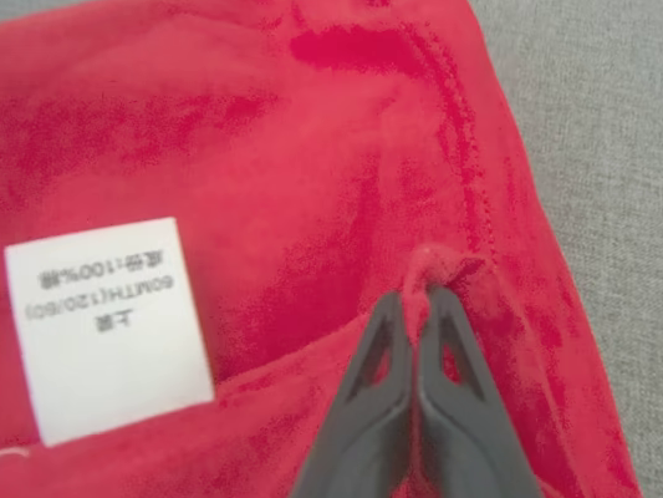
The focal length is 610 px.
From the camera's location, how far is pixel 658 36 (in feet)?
0.707

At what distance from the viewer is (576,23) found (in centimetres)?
22.2

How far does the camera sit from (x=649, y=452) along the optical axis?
118 millimetres

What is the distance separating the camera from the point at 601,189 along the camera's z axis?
6.46 inches

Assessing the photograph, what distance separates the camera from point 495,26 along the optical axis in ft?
0.721

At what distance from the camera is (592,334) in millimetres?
133

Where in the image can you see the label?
(107, 326)

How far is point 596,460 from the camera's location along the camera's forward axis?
0.115 m

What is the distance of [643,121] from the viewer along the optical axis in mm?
183

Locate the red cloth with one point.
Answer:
(423, 275)
